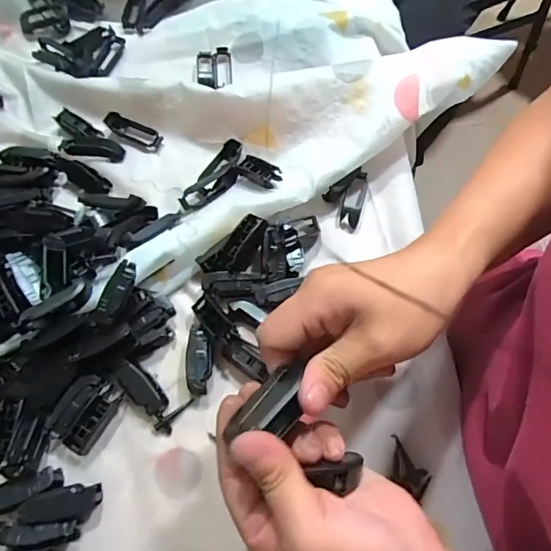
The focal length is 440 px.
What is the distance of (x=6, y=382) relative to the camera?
312 millimetres

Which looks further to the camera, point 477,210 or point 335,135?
point 335,135

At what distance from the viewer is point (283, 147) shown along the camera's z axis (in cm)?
38.5

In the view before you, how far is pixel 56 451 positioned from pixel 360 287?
24.8 centimetres

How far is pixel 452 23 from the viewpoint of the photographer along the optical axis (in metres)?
0.720

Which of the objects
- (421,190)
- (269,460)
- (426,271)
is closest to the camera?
(269,460)

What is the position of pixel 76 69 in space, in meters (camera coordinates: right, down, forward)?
(-0.193, -0.199, 0.426)

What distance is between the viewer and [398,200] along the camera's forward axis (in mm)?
380

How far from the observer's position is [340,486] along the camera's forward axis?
0.756 feet

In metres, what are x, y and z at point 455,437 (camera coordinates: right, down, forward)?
(0.124, 0.112, 0.304)

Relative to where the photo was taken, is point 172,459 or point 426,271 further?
point 172,459

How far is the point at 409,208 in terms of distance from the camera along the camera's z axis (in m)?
0.377

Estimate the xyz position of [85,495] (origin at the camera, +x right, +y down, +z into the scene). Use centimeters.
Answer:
(-12.4, 14.4, 28.8)

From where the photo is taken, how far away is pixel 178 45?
1.436ft

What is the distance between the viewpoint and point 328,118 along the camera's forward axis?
1.216 feet

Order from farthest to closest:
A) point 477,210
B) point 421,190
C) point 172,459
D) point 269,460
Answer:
point 421,190 → point 172,459 → point 477,210 → point 269,460

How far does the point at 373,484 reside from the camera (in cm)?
23.0

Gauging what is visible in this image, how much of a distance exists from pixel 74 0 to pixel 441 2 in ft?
1.794

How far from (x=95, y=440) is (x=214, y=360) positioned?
99 millimetres

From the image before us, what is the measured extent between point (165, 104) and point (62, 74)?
0.367 ft

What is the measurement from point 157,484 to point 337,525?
157 mm

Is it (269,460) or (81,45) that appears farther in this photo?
(81,45)

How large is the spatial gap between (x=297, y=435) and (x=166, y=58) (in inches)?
15.17
